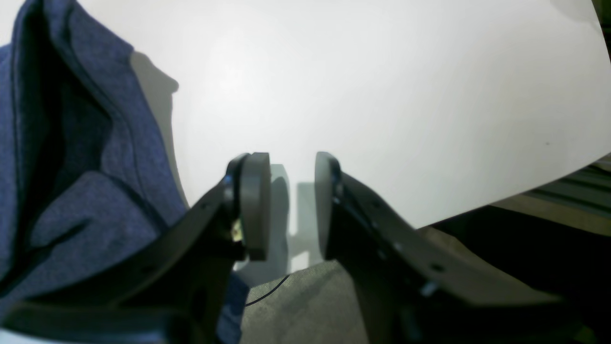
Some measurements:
depth order the spot at [536, 154] vs the spot at [273, 14] - farther: spot at [536, 154]
measured depth of the spot at [283, 156] (mm): 156
distance from camera to the spot at [279, 268] (mm): 166
the spot at [283, 156] ↔ the spot at [534, 67] distance (mm): 178
the spot at [534, 67] depth estimate (mm): 173
